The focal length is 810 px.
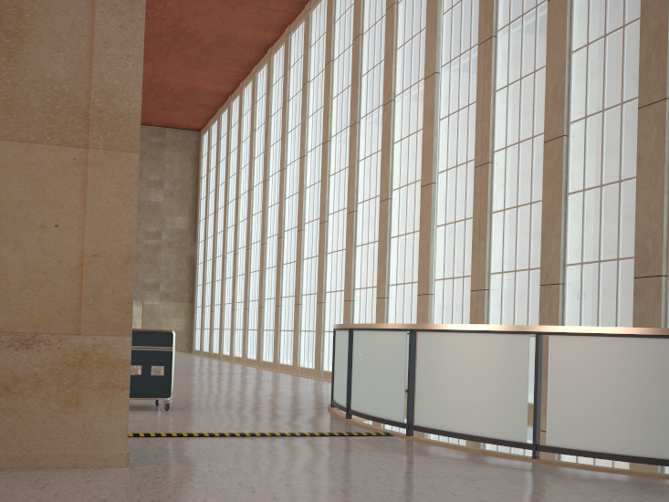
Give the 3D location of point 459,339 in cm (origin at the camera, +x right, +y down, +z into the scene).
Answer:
(180, 128, 1168)

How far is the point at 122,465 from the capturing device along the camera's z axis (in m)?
8.72

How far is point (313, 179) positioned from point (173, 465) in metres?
29.0

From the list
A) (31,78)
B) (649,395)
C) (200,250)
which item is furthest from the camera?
(200,250)

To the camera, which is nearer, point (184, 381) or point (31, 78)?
point (31, 78)

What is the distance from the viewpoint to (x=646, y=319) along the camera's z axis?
53.8 ft

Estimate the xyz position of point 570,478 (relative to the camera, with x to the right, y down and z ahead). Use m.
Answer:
(2.71, 2.61, 9.21)

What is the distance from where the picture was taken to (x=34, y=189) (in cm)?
873

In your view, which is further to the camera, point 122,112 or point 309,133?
point 309,133

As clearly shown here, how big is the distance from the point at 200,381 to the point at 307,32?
2109 centimetres

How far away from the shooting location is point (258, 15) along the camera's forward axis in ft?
135

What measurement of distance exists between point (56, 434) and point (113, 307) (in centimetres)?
152

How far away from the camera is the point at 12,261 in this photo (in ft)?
28.2

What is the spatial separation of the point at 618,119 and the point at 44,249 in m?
13.4

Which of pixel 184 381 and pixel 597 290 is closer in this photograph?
pixel 597 290

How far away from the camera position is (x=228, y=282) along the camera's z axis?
5257 cm

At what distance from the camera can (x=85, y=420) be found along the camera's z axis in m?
8.66

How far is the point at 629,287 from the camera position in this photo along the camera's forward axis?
17.2 m

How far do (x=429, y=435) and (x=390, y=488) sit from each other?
17.3m

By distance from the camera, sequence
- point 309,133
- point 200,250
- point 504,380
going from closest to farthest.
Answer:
point 504,380
point 309,133
point 200,250

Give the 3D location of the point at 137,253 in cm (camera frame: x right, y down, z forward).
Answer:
(-1523, 17, 6197)

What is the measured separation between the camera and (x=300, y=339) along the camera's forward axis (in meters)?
37.5

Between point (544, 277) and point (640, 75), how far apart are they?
5.07 m
